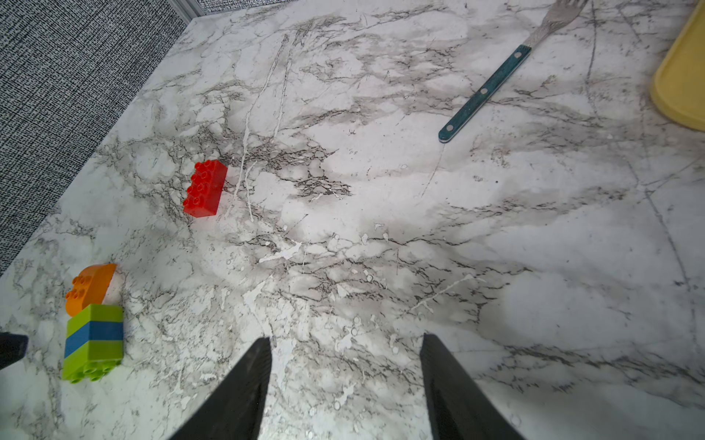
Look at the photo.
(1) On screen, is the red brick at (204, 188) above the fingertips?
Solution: yep
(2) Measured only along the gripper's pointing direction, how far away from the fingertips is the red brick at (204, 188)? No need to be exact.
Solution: 8 inches
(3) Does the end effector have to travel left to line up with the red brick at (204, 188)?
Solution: yep
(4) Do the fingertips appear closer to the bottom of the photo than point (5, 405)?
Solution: nope
